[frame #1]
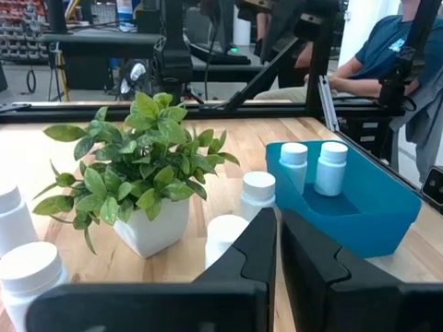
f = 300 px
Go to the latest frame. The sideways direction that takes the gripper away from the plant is right.
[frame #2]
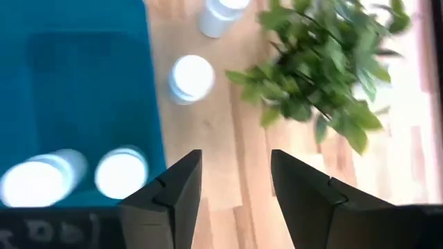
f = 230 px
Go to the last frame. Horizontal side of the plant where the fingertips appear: left
